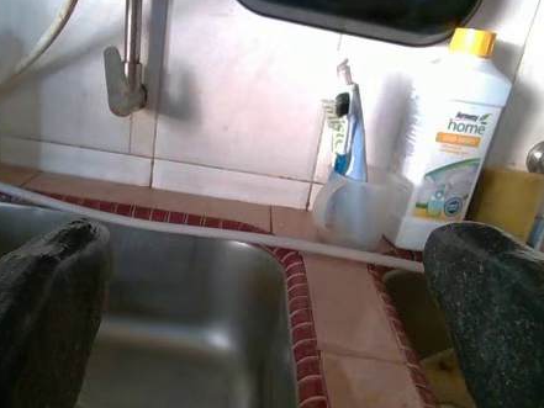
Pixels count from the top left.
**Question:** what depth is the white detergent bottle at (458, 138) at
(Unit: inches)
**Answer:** roughly 20 inches

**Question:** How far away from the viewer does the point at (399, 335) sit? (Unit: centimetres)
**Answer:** roughly 39 centimetres

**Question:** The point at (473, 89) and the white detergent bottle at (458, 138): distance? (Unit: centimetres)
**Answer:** roughly 5 centimetres

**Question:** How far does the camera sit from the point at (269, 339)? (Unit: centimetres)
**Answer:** roughly 47 centimetres

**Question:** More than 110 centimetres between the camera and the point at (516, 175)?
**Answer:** no

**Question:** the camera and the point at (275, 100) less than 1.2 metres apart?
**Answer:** yes

